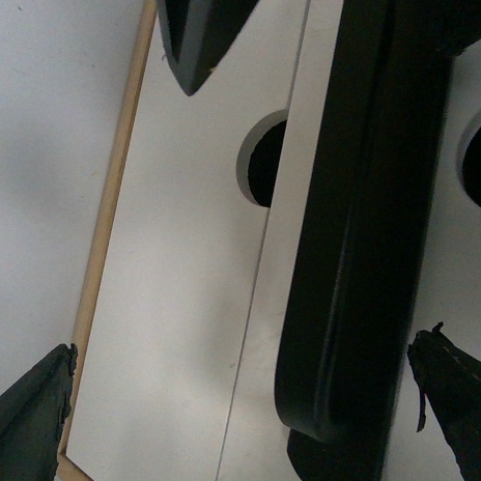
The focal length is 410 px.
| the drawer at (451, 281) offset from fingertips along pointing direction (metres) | 0.018 |
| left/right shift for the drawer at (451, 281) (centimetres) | right by 6.3 |
